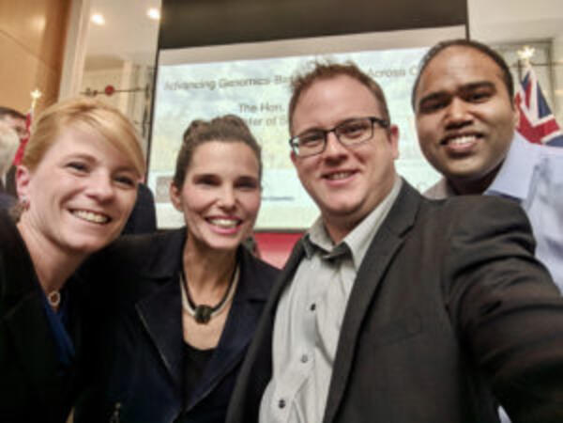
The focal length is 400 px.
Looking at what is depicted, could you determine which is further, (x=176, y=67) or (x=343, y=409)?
(x=176, y=67)

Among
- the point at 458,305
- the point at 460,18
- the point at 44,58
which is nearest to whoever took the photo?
the point at 458,305

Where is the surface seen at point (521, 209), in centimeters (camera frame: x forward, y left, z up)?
(81, -48, 0)

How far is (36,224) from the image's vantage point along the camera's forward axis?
1.17m

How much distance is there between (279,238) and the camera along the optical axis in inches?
132

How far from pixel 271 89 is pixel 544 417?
316cm

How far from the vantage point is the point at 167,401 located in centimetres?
123

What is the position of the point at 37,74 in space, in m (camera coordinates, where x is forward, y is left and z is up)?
(3.85, 2.35, 1.31)

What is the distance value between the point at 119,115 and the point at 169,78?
2535 mm

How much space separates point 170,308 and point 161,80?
2.78 meters

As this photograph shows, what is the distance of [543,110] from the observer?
296 cm

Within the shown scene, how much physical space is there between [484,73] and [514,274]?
42.8 inches

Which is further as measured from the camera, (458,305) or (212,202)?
(212,202)

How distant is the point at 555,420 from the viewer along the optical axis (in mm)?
548

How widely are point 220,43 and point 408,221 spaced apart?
3159 millimetres

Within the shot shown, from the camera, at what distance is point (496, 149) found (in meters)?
1.46

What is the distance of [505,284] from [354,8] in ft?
10.8

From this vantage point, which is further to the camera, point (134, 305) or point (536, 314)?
point (134, 305)

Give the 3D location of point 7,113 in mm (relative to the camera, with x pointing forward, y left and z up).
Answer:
(3049, 2087, 745)

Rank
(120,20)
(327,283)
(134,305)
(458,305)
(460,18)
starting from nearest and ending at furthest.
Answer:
(458,305) < (327,283) < (134,305) < (460,18) < (120,20)

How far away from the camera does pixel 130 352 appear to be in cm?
132

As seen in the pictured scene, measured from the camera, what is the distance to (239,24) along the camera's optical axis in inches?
141

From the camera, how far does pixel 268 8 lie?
356cm
